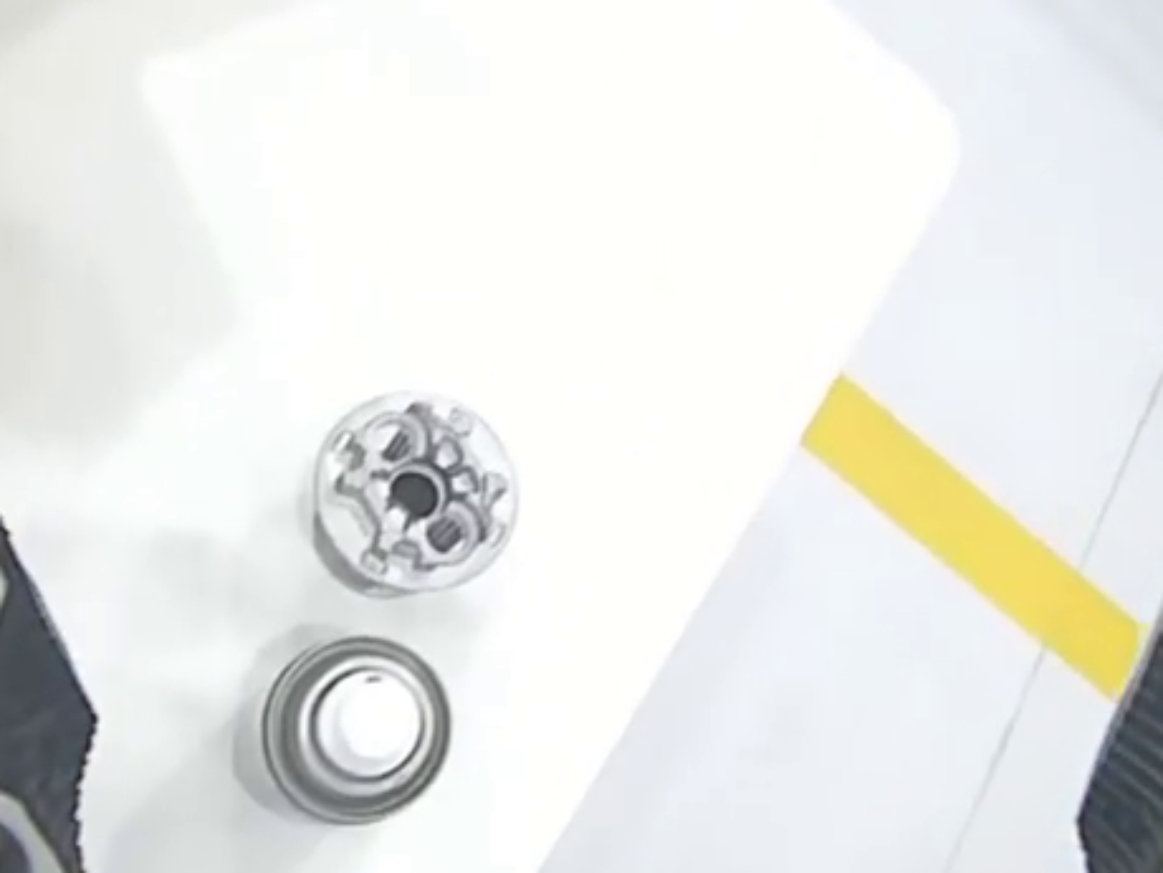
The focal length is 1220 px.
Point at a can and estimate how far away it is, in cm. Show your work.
Location: (352, 732)
Endpoints: (259, 730), (451, 730)
Size in the image = 451 - 259 = 192 px
Real size ≈ 4.5 cm
Distance = focal length × real size / size in the image = 1220 × 4.5 / 192 = 28.6 cm
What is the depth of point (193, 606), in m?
0.363
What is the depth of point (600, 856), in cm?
97.2
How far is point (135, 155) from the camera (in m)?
0.393
